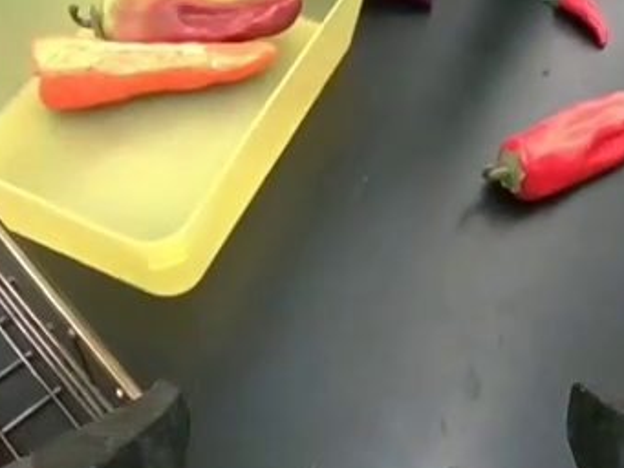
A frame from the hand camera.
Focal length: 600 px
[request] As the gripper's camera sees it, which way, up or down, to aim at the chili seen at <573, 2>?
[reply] up
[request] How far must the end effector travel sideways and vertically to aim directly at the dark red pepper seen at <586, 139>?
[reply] right by 13.9 centimeters, up by 2.8 centimeters
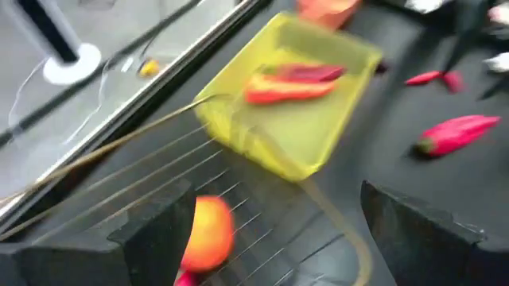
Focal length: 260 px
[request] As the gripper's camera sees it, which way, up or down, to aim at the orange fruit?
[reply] down
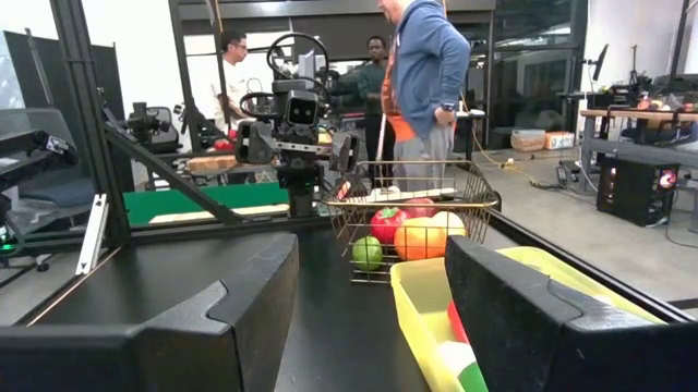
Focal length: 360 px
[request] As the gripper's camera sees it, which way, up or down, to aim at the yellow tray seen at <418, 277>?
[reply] down
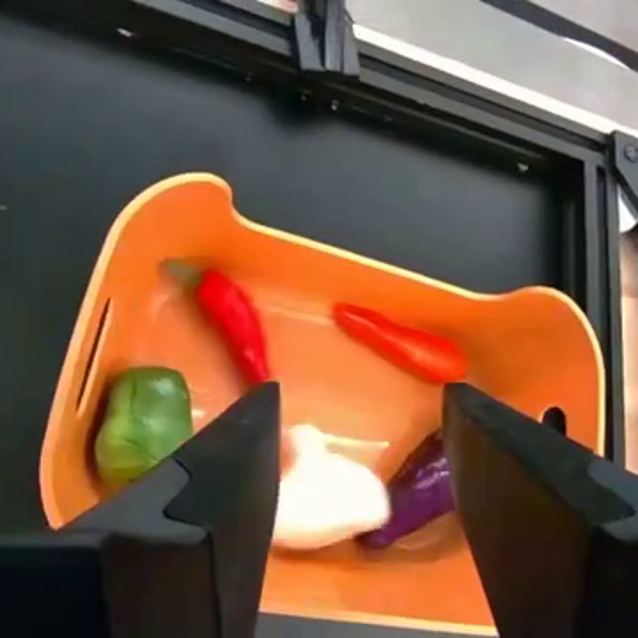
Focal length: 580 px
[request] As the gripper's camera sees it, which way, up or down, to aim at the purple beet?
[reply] down
